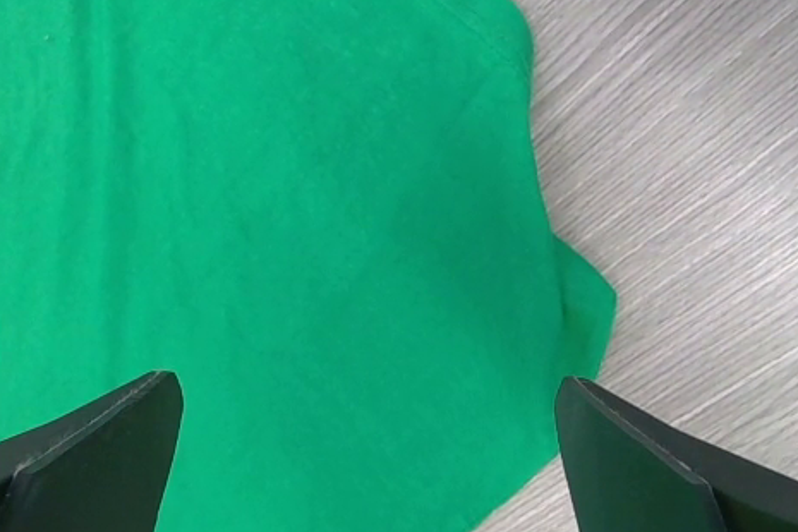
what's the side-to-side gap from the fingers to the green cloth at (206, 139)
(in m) left 0.083 m
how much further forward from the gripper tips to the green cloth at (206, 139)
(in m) 0.200 m
